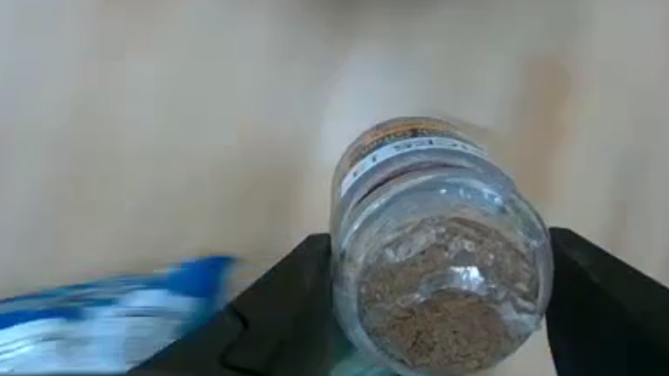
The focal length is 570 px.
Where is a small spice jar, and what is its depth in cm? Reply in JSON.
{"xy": [443, 265], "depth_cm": 8.6}
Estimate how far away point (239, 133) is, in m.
0.279
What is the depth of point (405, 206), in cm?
9.0
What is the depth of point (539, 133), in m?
0.323
